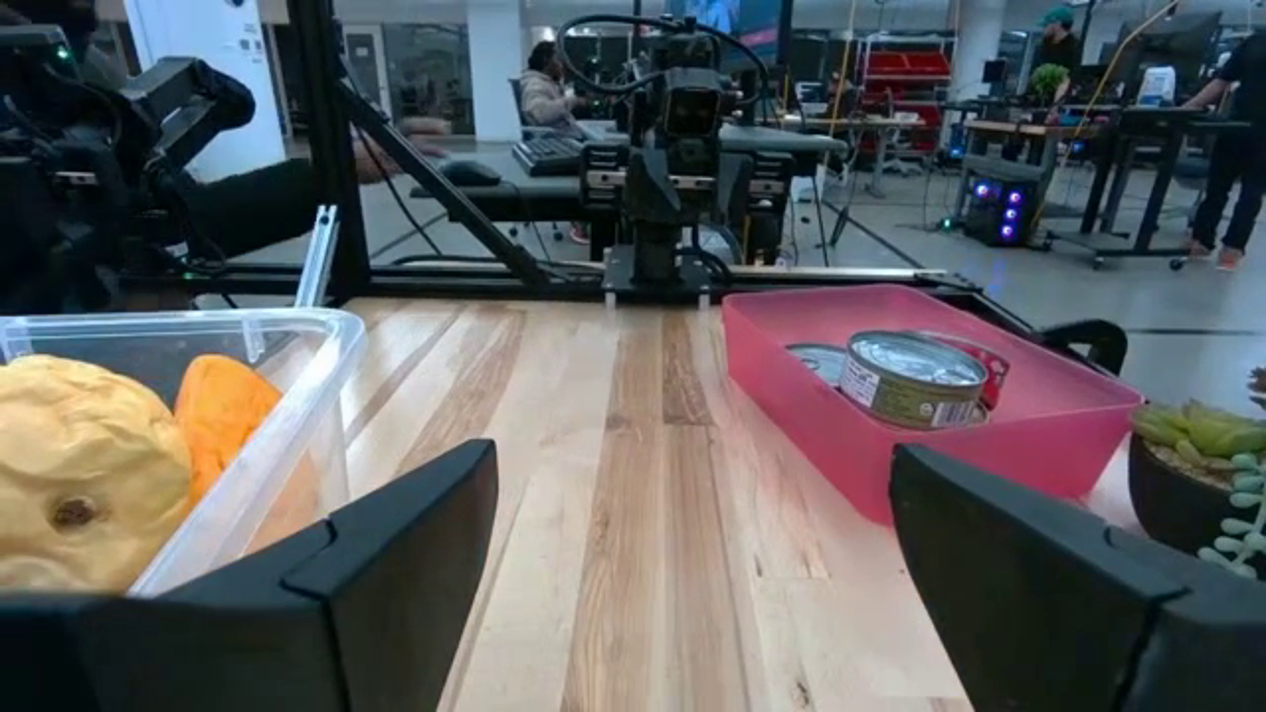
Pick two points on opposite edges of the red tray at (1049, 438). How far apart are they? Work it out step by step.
Physical size ≈ 27.5 cm
Edges: (725, 329), (1087, 492)
Size in the image = √((1087 − 725)² + (492 − 329)²) = 397 px
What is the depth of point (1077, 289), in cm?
356.1
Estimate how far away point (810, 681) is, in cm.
27.7
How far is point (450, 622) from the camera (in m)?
0.087
